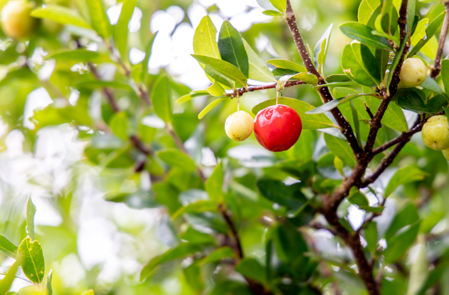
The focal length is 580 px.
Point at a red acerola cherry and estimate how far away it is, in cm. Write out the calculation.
Location: (277, 127)
Edges: (256, 138), (299, 117)
Size in pixels = sqrt((299 - 256)**2 + (138 - 117)**2) = 48 px
True size ~ 2.2 cm
Distance from the camera = focal length * true size / size in pixels = 580 * 2.2 / 48 = 26.6 cm
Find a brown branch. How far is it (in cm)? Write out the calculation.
Location: (262, 88)
Edges: (226, 94), (304, 82)
Size in pixels = sqrt((304 - 226)**2 + (94 - 82)**2) = 79 px
True size ~ 3.6 cm
Distance from the camera = focal length * true size / size in pixels = 580 * 3.6 / 79 = 26.4 cm
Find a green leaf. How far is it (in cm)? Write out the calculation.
Location: (301, 112)
Edges: (256, 105), (335, 126)
Size in pixels = sqrt((335 - 256)**2 + (126 - 105)**2) = 82 px
True size ~ 3.8 cm
Distance from the camera = focal length * true size / size in pixels = 580 * 3.8 / 82 = 26.9 cm
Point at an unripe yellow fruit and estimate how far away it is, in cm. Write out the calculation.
Location: (239, 125)
Edges: (229, 137), (249, 114)
Size in pixels = sqrt((249 - 229)**2 + (137 - 114)**2) = 30 px
True size ~ 1.4 cm
Distance from the camera = focal length * true size / size in pixels = 580 * 1.4 / 30 = 27.1 cm
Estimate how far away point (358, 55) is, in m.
0.24
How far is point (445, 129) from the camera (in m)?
0.24
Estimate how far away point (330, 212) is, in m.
0.31
